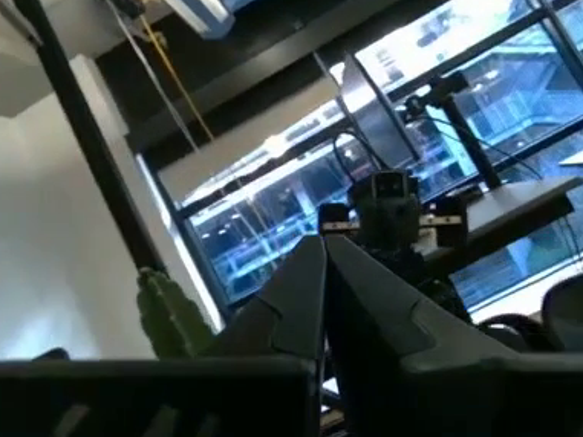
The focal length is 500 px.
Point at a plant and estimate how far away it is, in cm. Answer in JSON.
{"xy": [173, 324], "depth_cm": 54.9}
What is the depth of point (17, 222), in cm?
303.4
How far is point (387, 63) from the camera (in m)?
3.372
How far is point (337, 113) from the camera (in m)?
3.422
